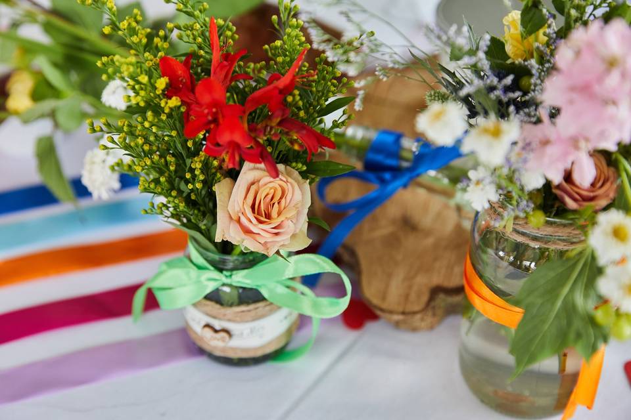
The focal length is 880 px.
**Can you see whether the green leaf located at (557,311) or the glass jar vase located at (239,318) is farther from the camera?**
the glass jar vase

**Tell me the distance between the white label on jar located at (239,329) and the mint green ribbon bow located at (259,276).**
approx. 0.044 m

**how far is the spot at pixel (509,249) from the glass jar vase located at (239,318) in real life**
approx. 0.167 m

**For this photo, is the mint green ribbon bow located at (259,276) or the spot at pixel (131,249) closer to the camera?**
the mint green ribbon bow located at (259,276)

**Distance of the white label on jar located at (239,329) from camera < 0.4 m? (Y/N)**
N

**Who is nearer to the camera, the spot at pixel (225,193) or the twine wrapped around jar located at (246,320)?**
the spot at pixel (225,193)

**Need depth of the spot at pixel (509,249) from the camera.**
approx. 0.490 m

